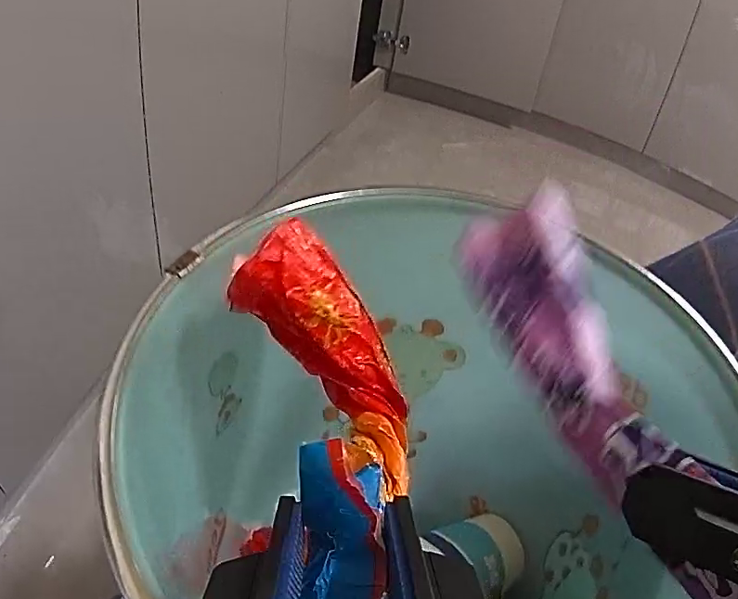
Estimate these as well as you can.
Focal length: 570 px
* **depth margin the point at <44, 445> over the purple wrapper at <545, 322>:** 48.2cm.
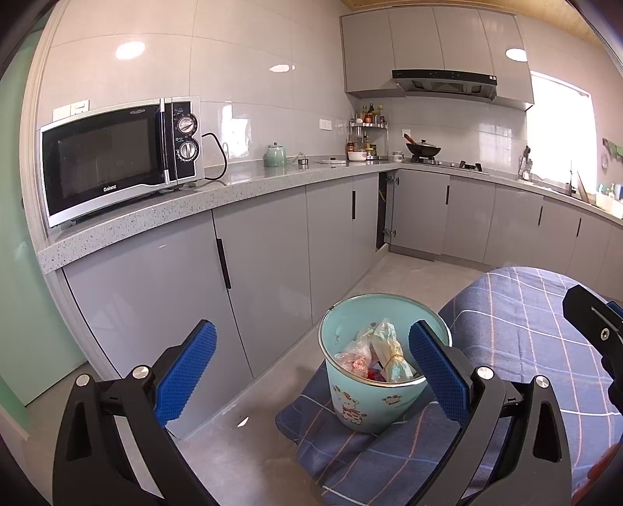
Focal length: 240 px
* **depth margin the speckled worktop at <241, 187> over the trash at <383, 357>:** 17.5cm.
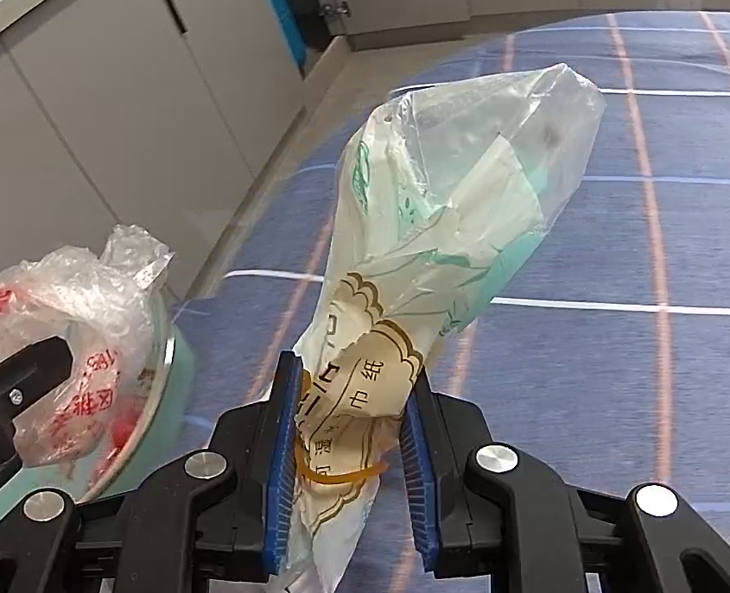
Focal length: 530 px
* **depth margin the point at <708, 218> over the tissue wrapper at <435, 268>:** 13.3cm.
